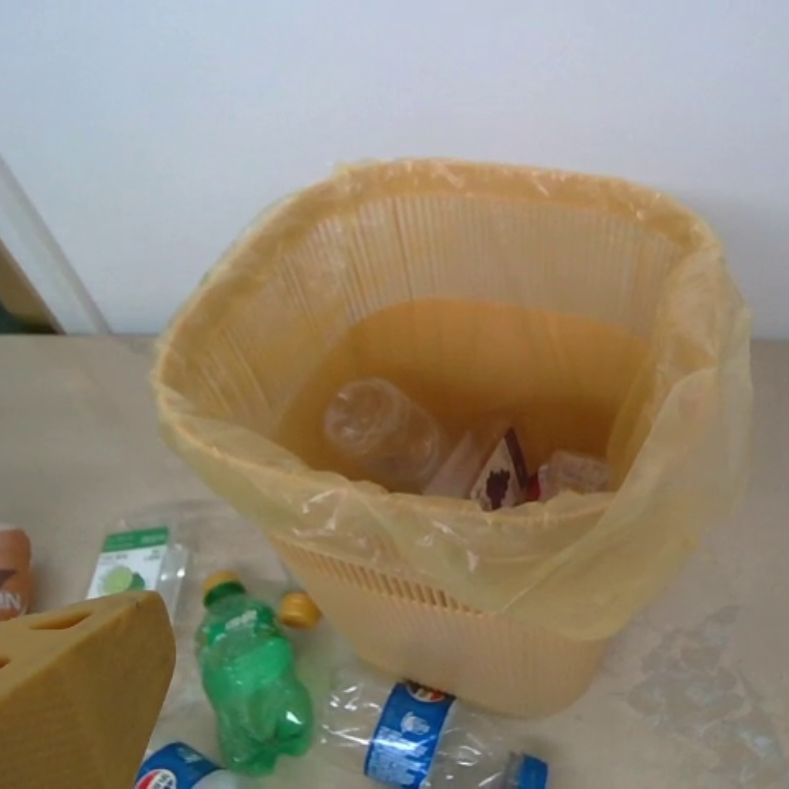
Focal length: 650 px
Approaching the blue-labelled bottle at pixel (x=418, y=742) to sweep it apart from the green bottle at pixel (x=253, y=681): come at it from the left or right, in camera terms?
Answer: Left.
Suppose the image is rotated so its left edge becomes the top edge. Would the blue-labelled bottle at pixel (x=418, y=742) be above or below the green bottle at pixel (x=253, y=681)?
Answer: Below.
